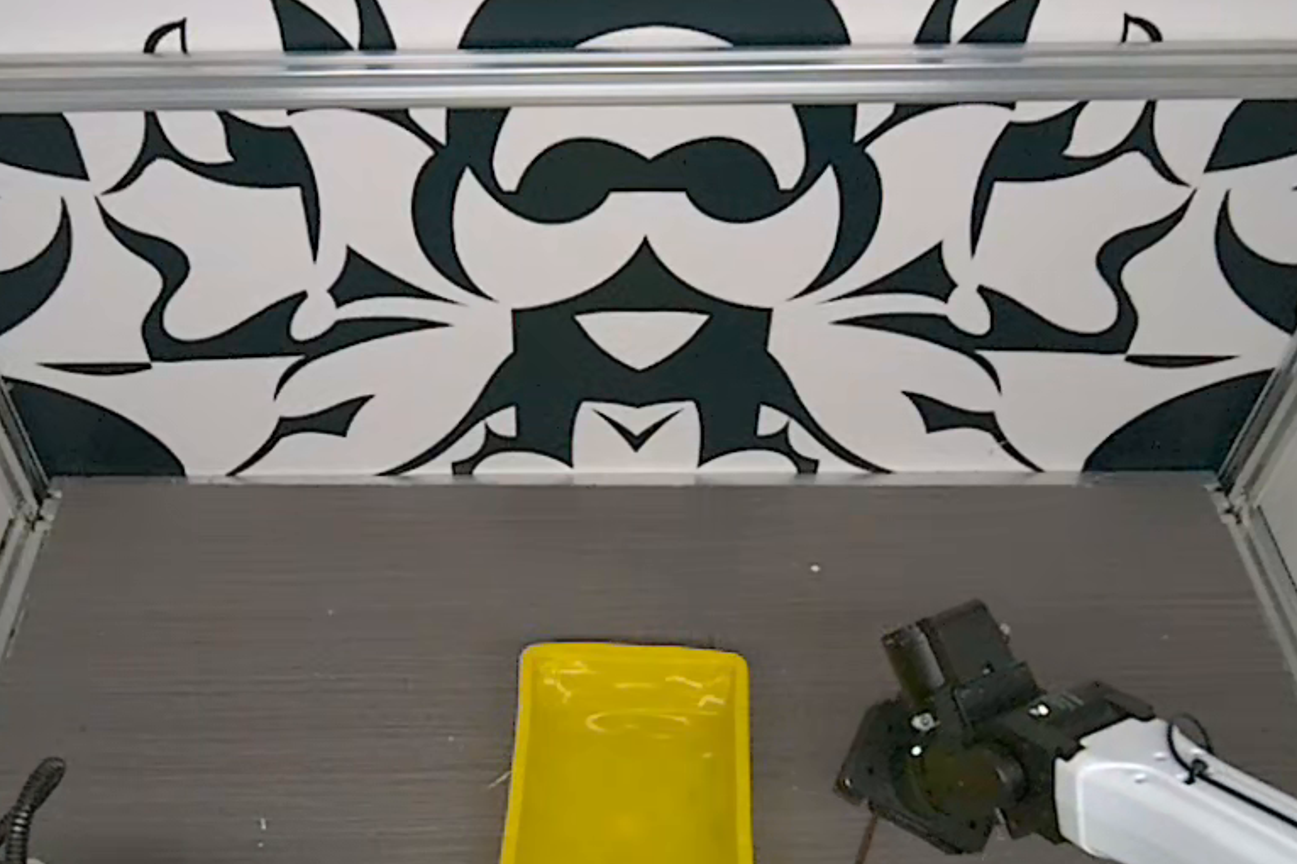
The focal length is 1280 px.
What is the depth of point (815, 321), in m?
1.145
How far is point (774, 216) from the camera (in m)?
1.071
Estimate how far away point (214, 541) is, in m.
1.265
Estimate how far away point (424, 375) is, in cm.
118.9
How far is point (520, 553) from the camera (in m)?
1.235
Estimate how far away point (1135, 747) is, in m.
0.624
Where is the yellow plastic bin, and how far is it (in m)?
(623, 837), 0.992 m
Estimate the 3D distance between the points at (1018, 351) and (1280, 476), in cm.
29.9
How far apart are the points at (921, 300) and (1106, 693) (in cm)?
56.0
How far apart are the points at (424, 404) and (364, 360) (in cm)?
7.0
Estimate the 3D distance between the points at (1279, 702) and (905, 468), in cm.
39.6
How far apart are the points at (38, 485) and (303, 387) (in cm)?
30.2
